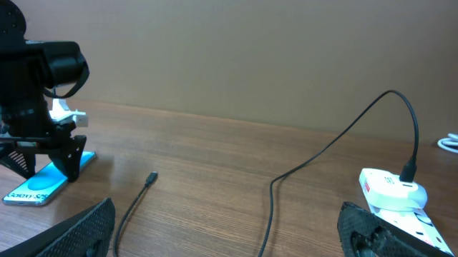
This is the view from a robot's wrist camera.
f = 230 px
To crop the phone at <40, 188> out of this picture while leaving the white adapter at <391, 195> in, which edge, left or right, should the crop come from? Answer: Left
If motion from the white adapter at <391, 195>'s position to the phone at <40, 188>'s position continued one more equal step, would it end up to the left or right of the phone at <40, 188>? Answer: Left
